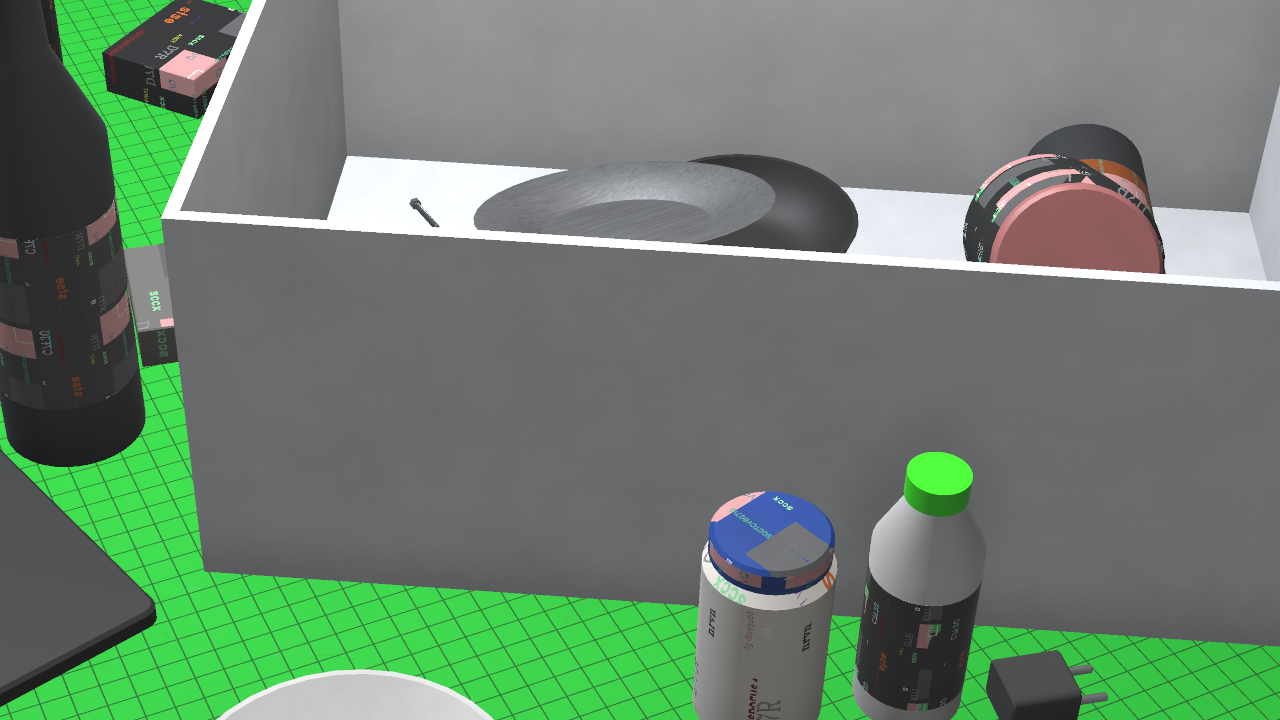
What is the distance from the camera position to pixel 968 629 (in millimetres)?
1041

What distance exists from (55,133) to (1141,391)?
1.767 feet

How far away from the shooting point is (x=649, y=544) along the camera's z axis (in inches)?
43.65

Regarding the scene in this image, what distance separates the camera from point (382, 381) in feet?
3.463

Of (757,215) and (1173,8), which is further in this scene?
(1173,8)

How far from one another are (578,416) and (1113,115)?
0.499 meters

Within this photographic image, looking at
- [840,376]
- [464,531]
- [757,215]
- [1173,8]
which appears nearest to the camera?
[840,376]

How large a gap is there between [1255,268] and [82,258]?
714 mm

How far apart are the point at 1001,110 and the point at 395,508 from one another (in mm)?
510

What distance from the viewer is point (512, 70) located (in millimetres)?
1401

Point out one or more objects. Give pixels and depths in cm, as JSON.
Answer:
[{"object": "box", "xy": [174, 56], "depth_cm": 148.5}, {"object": "bottle", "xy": [920, 596], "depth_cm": 101.4}]

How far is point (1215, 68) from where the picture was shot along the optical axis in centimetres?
136.7

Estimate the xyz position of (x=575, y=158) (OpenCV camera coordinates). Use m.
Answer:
(-0.042, -0.131, 1.438)

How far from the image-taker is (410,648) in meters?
1.102

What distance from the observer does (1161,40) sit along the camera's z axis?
135.7 centimetres

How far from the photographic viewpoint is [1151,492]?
1066 millimetres

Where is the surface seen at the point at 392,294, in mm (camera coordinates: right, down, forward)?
(-114, -30, 1023)

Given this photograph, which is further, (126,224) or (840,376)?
(126,224)
